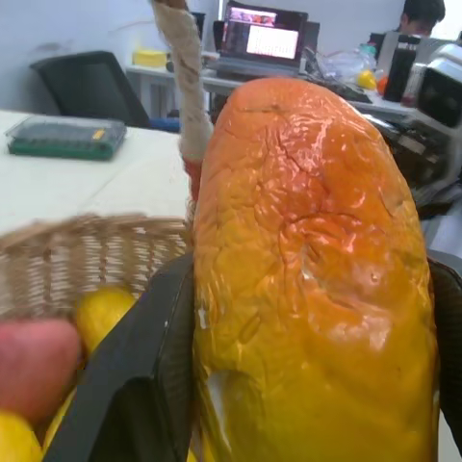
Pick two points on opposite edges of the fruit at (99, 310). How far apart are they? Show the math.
Actual size ≈ 3.8 cm
Opposite edges: (80, 333), (120, 287)
Apparent size = sqrt((120 - 80)^2 + (333 - 287)^2) = 61 px
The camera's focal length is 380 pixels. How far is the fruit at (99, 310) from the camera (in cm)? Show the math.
Distance from the camera = focal length * actual size / apparent size = 380 * 3.8 / 61 = 23.7 cm
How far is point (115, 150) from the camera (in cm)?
59.9
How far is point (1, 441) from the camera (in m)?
0.16
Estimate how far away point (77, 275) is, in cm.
24.6
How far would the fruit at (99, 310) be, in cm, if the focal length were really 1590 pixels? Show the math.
Distance from the camera = focal length * actual size / apparent size = 1590 * 3.8 / 61 = 99.0 cm
